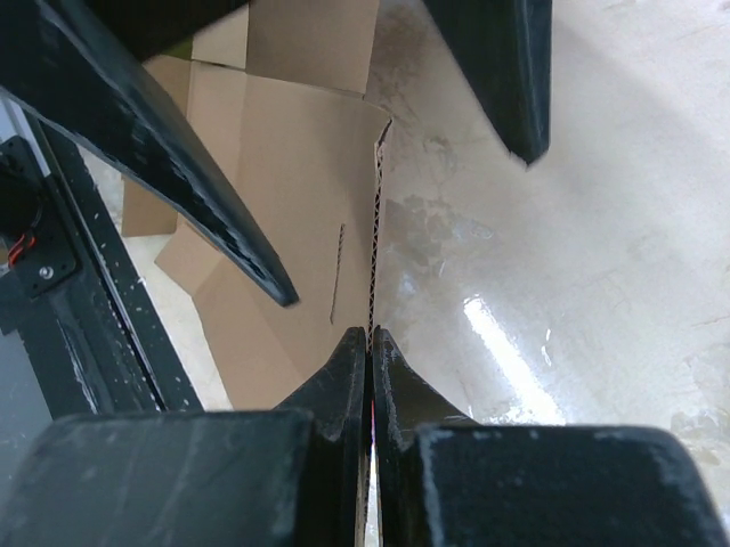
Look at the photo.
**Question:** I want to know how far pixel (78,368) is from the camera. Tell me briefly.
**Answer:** Approximately 475 mm.

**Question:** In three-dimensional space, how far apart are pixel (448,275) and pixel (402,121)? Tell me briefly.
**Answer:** Somewhere around 169 mm.

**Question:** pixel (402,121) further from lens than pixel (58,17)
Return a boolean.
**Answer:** true

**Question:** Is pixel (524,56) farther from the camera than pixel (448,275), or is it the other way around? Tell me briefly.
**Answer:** pixel (448,275)

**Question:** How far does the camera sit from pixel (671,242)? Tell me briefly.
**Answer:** About 402 mm from the camera.

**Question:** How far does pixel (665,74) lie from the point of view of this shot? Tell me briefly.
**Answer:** Roughly 427 mm from the viewpoint.

